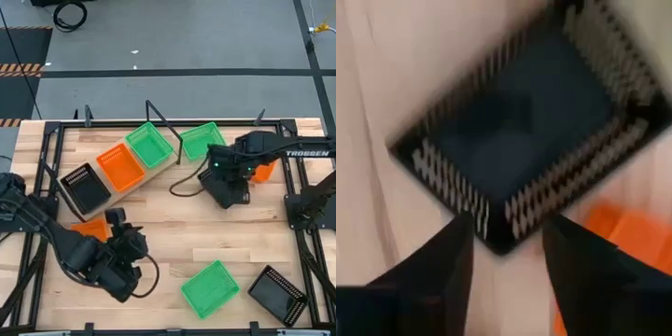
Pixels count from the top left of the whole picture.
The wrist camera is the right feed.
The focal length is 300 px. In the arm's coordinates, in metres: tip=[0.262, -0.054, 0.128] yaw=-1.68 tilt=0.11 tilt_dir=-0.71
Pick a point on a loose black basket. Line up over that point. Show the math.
Loose black basket: pixel (532, 140)
Spot straight below the gripper: (486, 148)
Offset right in the image ~ 0.038 m
Offset up in the image ~ 0.006 m
Image right, in the arm's axes = (cos(yaw), sin(yaw)) = (cos(-1.68), sin(-1.68)) = (-0.109, -0.994)
Image up, in the arm's axes = (-sin(yaw), cos(yaw)) = (0.994, -0.109)
Move = offset right * image right + offset up * image up = 0.038 * (-0.109, -0.994) + 0.006 * (0.994, -0.109) = (0.002, -0.038) m
Target = tip + move = (0.262, -0.054) + (0.002, -0.038) = (0.264, -0.092) m
Distance to move = sqrt(0.002**2 + (-0.038)**2) = 0.038 m
Lined up already (within 0.02 m)? 0.038 >= 0.02, so no
